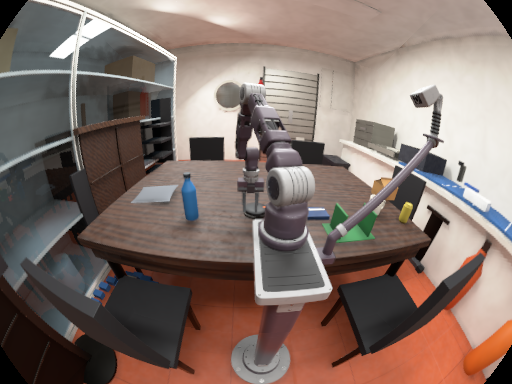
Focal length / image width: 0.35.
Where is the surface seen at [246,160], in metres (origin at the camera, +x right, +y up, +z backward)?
(-0.037, 0.123, -0.694)

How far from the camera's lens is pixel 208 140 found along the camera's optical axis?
2031mm

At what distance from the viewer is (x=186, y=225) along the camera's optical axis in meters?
0.746

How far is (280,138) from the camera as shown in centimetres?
39.6

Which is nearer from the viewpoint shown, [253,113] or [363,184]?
[253,113]

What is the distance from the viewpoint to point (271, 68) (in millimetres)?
3711

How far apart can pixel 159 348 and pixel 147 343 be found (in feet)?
0.200

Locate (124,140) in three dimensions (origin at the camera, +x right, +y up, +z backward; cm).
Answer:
(-136.9, 53.6, -146.8)

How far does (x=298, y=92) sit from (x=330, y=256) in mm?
4547

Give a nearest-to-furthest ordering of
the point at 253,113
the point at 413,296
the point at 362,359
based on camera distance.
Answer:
1. the point at 253,113
2. the point at 362,359
3. the point at 413,296

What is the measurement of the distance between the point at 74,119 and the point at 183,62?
3.929 m

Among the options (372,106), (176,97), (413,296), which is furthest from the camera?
(176,97)

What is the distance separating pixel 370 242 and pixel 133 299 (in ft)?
3.866

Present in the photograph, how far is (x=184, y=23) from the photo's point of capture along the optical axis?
2.100 metres

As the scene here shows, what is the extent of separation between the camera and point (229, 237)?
27.45 inches

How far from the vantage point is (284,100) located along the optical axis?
13.336 feet

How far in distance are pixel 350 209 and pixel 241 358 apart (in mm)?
1116

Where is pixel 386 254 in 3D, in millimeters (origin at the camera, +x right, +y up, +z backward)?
(586, -281, -624)

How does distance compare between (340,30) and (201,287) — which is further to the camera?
(340,30)

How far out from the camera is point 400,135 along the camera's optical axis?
8.267ft

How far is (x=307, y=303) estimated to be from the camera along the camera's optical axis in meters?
1.178

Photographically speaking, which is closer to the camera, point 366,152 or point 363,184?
point 363,184

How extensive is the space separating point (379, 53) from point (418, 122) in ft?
6.525
